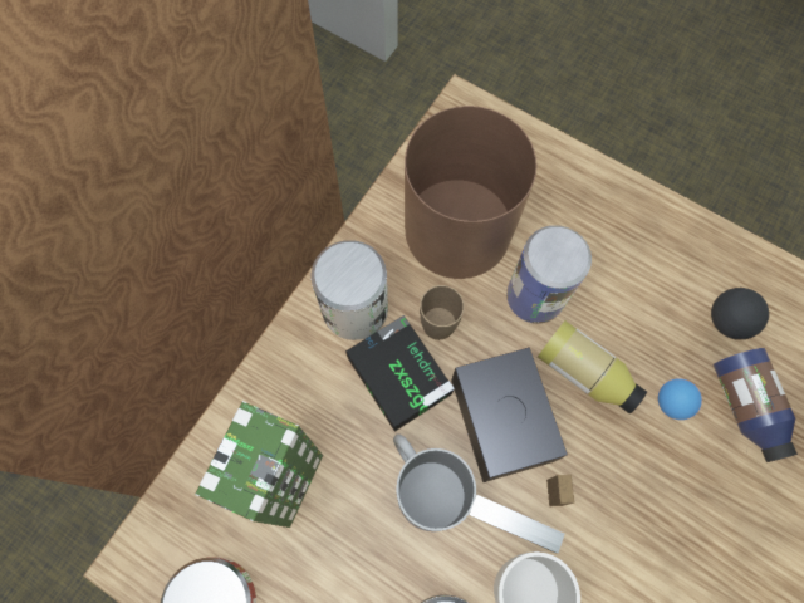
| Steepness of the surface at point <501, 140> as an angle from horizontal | 90 deg |
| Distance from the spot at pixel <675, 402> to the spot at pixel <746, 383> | 7.4 centimeters |
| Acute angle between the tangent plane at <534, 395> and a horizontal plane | 0 deg |
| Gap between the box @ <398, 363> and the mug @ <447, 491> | 1.4 centimeters |
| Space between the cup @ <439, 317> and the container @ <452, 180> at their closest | 3.3 centimeters |
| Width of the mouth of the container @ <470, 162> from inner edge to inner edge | 12.5 centimeters |
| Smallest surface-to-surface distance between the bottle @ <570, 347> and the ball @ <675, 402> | 1.5 centimeters |
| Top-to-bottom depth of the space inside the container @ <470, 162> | 14.5 centimeters |
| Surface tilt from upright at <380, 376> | 90 deg |
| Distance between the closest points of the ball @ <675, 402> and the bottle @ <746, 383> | 2.7 centimeters |
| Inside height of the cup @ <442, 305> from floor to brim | 5.8 centimeters |
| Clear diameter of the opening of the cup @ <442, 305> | 4.3 centimeters |
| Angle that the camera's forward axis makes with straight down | 19 deg |
